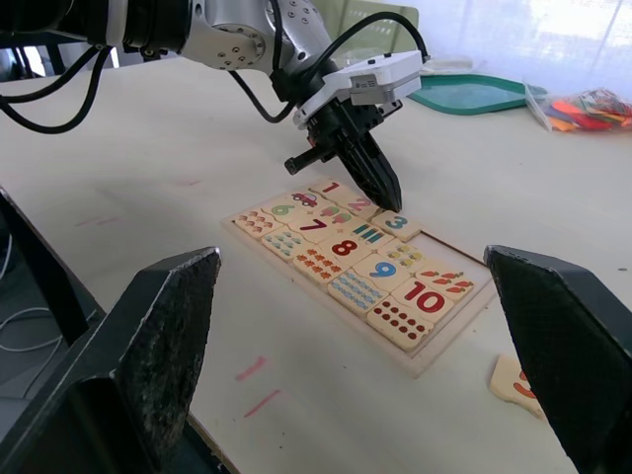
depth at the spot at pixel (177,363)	3 inches.
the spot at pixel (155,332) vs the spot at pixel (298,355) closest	The spot at pixel (155,332).
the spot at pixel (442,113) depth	24 inches.
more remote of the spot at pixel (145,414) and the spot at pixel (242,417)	The spot at pixel (242,417).
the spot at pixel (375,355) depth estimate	9 inches.
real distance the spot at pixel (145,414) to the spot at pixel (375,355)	7 inches.
